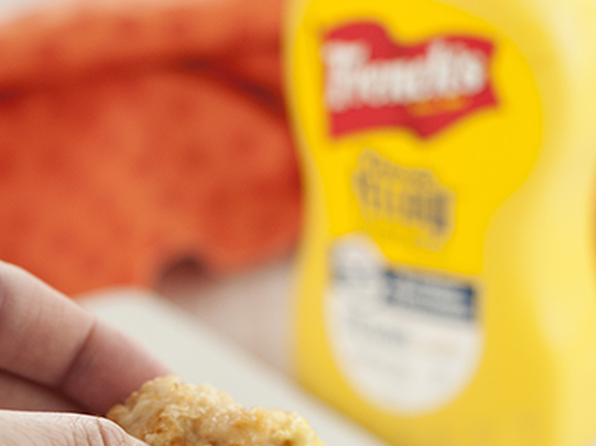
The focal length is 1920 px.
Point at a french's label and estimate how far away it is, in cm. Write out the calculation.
Pixel: (402, 80)
Edges: (324, 78), (491, 80)
Apparent size = √((491 − 324)² + (80 − 78)²) = 167 px
Actual size ≈ 4.9 cm
Distance from the camera = focal length × actual size ÷ apparent size = 1920 × 4.9 ÷ 167 = 56.3 cm
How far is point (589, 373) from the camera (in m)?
0.59
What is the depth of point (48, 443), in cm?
34.7
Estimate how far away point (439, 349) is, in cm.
58.7
